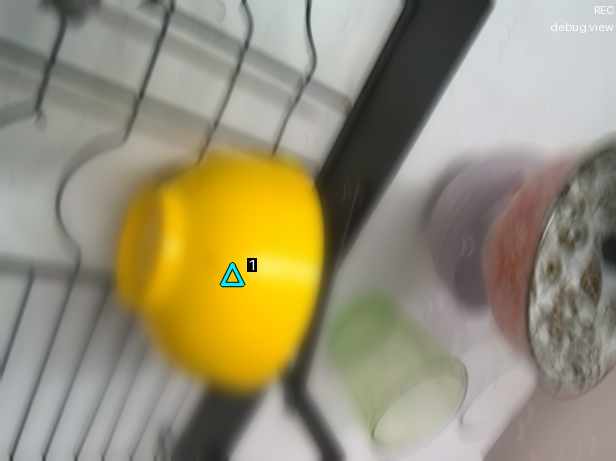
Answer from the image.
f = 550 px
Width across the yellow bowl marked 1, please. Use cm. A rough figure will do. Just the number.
9
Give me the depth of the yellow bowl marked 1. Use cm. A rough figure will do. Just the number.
23
